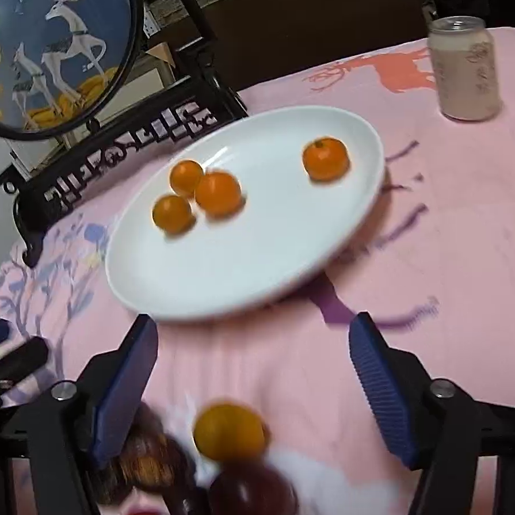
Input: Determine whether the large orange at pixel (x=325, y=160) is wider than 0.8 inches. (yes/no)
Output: Yes.
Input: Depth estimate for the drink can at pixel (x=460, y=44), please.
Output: 9.1 inches.
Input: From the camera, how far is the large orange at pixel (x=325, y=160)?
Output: 10.9 inches.
